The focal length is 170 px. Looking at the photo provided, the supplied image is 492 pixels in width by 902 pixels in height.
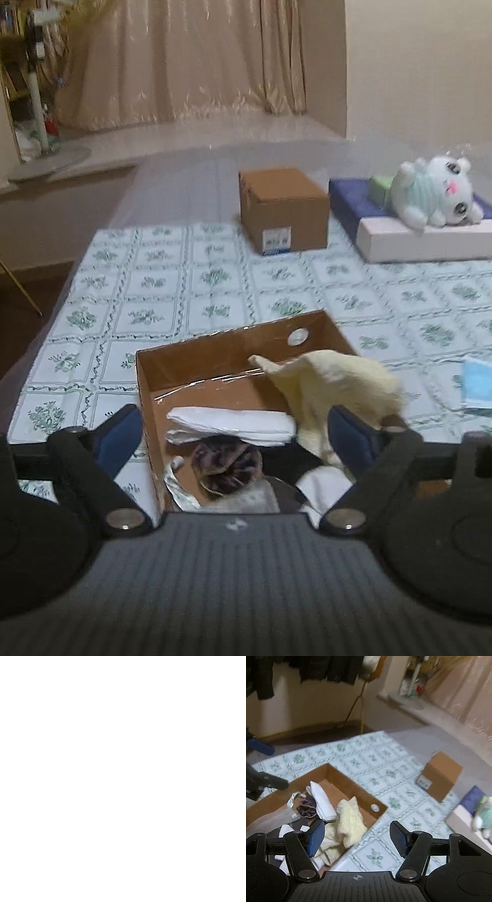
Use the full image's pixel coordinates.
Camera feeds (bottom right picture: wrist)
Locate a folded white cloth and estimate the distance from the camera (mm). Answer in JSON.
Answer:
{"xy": [322, 801], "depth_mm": 406}

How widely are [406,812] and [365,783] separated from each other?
15.8 cm

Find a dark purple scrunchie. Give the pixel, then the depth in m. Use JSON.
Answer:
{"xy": [306, 809], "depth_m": 0.393}

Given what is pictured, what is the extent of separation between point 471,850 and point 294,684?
4.913 ft

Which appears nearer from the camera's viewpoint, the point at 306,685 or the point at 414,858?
the point at 414,858

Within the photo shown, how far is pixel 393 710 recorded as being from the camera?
1567 millimetres

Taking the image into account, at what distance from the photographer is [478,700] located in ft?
4.98

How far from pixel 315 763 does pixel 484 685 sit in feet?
6.48

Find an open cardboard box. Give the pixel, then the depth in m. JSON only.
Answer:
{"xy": [355, 784], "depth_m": 0.447}

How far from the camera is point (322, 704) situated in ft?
4.76

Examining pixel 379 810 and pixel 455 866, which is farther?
pixel 379 810

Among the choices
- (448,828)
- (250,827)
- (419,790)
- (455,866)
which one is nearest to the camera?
(455,866)

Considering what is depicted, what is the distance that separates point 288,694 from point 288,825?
50.14 inches

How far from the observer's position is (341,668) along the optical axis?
31.06 inches

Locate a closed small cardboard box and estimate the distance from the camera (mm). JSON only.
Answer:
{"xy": [440, 775], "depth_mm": 549}

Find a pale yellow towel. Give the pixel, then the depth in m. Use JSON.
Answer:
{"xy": [349, 817], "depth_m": 0.314}

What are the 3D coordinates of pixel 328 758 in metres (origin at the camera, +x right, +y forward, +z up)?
(-0.139, 0.587, 0.073)

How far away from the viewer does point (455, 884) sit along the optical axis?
0.05 m

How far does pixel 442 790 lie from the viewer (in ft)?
1.84

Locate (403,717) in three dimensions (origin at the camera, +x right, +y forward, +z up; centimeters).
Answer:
(32.6, 151.7, 57.0)

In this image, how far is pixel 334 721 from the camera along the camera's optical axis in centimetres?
169.8

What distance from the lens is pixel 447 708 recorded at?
1865 millimetres
